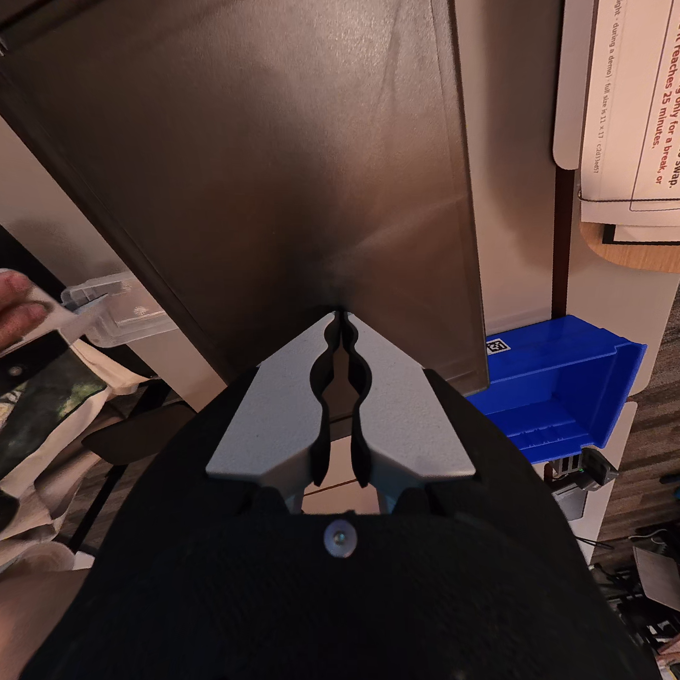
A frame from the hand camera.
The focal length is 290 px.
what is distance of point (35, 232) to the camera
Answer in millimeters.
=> Estimated at 312 millimeters.
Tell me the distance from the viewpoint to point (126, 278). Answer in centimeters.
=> It's 26.9 centimeters away.
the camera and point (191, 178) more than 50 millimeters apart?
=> Yes.
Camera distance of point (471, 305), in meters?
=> Point (471, 305) sits about 0.159 meters away.
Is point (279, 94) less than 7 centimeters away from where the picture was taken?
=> No.
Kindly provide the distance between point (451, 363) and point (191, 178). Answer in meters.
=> I'd say 0.167 meters.
